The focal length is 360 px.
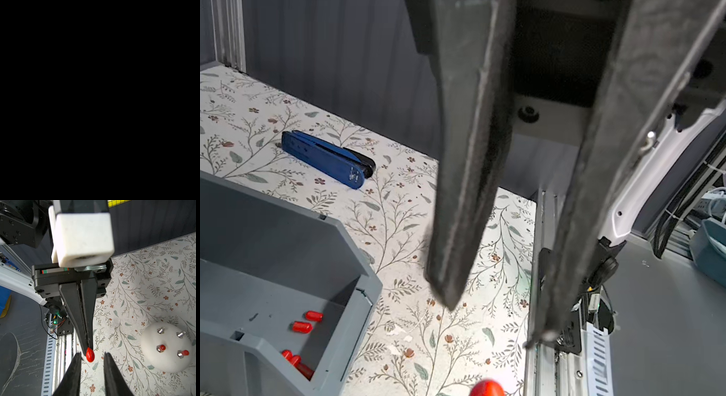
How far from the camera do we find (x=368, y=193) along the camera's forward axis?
63.0 centimetres

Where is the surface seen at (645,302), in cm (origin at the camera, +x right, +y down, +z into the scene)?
(34.8, 18.5, 64.2)

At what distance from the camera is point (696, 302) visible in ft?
2.27

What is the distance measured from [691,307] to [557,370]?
386 mm

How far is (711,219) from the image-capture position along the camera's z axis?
0.85 metres

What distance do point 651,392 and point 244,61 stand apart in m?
1.00

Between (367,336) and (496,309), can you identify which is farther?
(496,309)

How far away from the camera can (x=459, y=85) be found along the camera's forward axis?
82 millimetres

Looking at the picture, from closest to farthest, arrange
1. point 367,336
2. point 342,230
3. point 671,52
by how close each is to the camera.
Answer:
point 671,52
point 342,230
point 367,336

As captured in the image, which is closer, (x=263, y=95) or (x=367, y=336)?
(x=367, y=336)

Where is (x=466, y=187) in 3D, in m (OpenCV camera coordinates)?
(0.001, -0.002, 0.083)

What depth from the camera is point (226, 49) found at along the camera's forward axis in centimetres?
82.4

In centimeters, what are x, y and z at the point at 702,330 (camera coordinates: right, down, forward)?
(45.2, 23.3, 62.7)

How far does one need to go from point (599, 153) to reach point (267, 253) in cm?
42.6

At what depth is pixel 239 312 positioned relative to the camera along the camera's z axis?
1.302ft

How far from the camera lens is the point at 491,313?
0.51 m

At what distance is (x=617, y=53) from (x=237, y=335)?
30.6 cm

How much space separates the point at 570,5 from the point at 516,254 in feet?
1.85

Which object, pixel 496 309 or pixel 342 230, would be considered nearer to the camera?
pixel 342 230

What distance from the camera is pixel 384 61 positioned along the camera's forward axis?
78.4 cm

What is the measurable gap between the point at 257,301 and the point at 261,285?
0.02 m

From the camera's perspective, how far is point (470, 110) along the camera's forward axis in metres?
0.08

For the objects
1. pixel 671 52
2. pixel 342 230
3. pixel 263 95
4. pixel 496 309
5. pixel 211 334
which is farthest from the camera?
pixel 263 95
